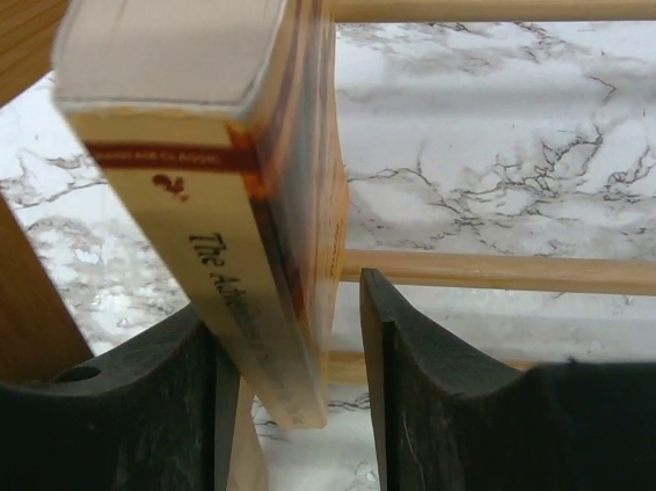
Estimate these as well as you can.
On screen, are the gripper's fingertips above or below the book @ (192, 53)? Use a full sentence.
In the camera image, the gripper's fingertips are below the book @ (192, 53).
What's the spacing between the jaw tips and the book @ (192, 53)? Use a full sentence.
The distance from the fingertips to the book @ (192, 53) is 10.3 centimeters.
